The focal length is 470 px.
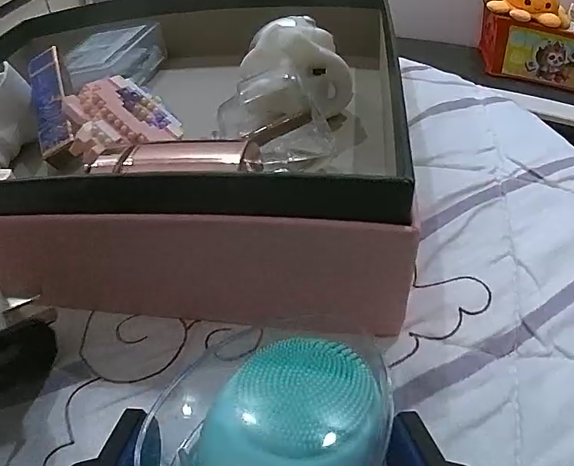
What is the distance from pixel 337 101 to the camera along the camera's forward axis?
23.5cm

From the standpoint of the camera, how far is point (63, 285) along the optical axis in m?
0.152

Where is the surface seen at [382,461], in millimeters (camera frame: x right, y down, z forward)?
(24, 56, 106)

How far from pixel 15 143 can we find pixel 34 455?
18.1cm

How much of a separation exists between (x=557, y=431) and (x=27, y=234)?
176 millimetres

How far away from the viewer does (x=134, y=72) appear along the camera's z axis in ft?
0.935

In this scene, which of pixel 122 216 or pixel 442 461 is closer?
pixel 442 461

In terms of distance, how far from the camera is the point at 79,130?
0.587 ft

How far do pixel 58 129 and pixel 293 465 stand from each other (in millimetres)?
206

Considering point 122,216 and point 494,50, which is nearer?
point 122,216

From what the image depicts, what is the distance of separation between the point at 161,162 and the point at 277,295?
0.181 feet

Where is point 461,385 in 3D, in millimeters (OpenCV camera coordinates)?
(53, 45, 131)

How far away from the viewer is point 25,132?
0.240 m

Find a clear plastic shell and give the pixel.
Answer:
(285, 451)

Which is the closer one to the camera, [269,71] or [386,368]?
[386,368]

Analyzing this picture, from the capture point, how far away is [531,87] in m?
0.992

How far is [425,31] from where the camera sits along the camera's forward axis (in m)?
1.207

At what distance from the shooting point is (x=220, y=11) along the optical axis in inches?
11.97
